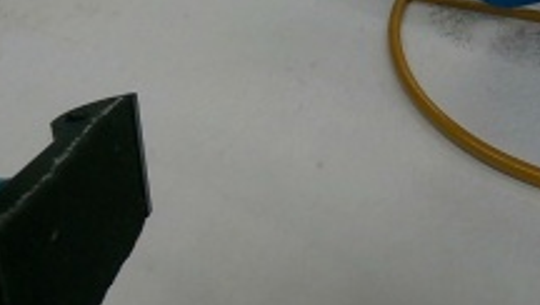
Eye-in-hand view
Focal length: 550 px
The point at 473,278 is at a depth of 14.4 centimeters.
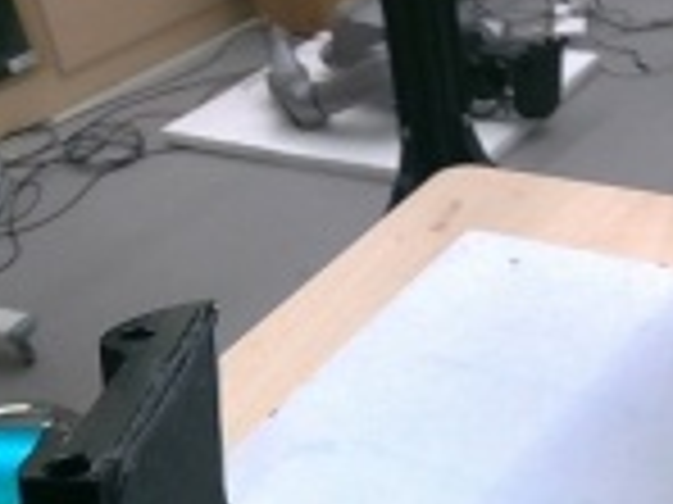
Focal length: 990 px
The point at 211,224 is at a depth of 208.6 centimeters.
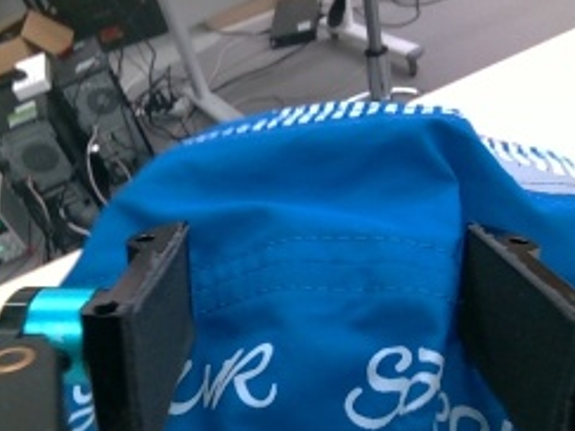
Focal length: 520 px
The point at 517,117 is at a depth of 27.8 centimeters.
